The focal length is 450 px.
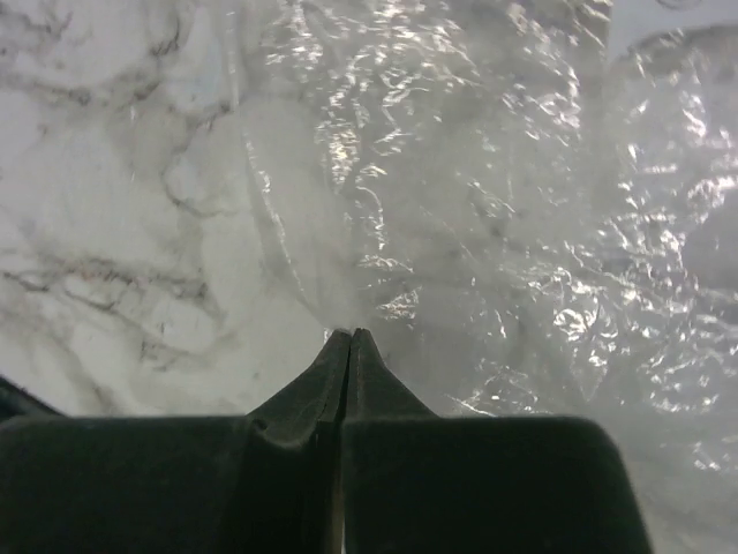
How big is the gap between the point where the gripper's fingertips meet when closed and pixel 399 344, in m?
0.035

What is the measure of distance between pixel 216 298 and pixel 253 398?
49 mm

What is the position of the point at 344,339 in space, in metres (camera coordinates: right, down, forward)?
(-0.008, 0.018, 0.134)

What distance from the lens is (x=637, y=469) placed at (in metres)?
0.164

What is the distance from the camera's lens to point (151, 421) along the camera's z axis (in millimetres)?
34

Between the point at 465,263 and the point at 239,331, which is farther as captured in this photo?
the point at 239,331

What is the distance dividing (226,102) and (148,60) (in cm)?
3.9

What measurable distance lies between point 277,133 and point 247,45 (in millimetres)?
33

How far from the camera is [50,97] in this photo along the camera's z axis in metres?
0.197

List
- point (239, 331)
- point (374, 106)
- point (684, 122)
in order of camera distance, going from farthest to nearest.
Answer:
point (239, 331) > point (374, 106) > point (684, 122)

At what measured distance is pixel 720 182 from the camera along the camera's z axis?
0.438ft

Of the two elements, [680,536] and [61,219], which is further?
[61,219]

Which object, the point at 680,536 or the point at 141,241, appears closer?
the point at 680,536

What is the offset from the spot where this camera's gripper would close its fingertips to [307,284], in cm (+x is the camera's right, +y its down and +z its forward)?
(-2.0, -1.8, 3.5)

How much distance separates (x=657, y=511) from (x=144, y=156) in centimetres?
24.6

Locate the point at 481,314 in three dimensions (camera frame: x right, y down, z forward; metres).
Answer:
(0.040, 0.013, 0.166)

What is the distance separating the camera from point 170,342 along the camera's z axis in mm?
214

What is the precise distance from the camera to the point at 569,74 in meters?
0.138

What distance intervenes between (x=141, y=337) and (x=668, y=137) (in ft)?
0.751

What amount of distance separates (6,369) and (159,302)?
0.127 meters

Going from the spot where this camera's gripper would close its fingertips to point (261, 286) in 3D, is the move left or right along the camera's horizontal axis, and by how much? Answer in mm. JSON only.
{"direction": "left", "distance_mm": 41}

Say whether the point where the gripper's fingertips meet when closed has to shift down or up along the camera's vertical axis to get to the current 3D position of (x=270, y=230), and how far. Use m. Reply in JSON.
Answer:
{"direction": "up", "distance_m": 0.039}

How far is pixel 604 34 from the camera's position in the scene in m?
0.132

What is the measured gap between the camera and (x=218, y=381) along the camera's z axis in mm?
211

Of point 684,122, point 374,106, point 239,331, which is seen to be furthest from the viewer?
point 239,331

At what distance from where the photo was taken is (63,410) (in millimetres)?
250

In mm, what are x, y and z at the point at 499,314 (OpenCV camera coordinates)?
(46, 13, 164)
